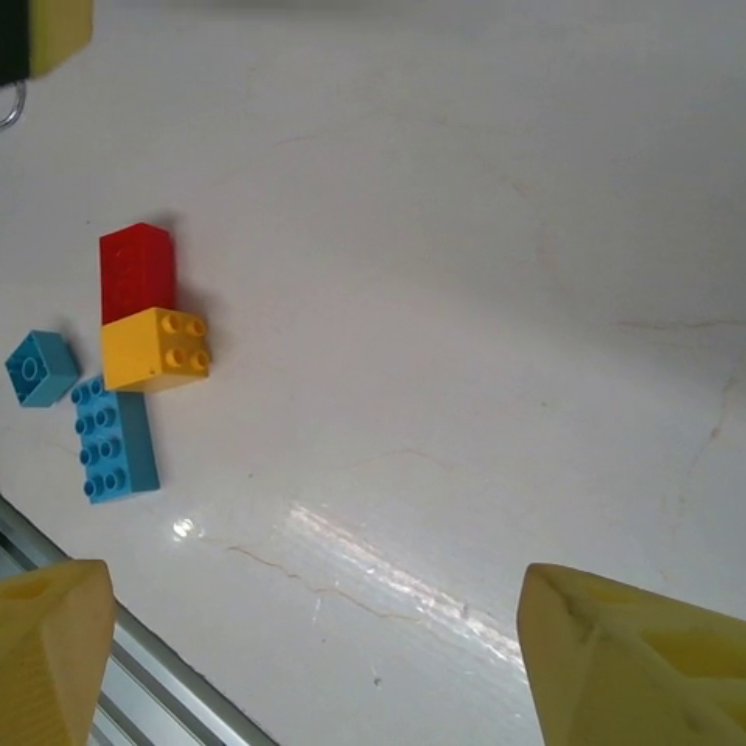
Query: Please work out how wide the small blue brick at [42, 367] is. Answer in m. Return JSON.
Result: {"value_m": 0.039}
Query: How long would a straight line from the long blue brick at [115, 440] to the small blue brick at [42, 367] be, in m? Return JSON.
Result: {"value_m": 0.073}
